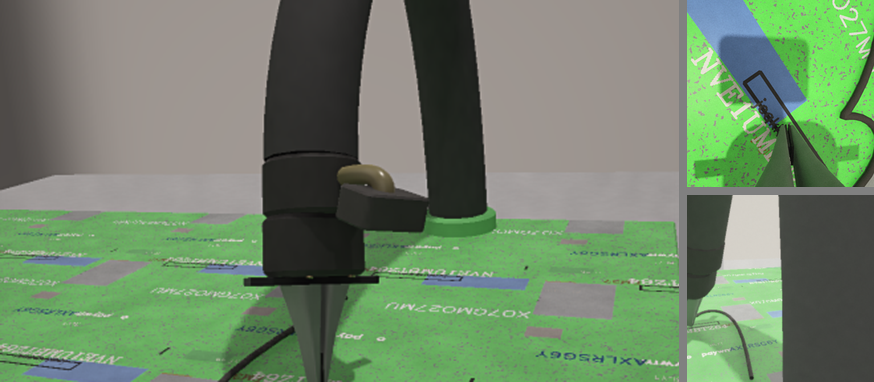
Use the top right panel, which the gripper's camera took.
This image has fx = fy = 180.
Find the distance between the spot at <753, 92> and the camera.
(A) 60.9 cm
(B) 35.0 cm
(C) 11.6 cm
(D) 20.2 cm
C

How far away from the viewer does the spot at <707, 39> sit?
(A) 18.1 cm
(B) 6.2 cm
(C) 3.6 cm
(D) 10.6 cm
D

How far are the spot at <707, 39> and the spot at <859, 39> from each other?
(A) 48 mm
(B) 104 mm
B

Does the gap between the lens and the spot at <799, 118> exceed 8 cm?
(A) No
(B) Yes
B

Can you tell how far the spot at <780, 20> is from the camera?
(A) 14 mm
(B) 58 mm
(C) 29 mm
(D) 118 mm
D

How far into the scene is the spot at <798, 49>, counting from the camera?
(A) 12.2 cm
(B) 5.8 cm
A

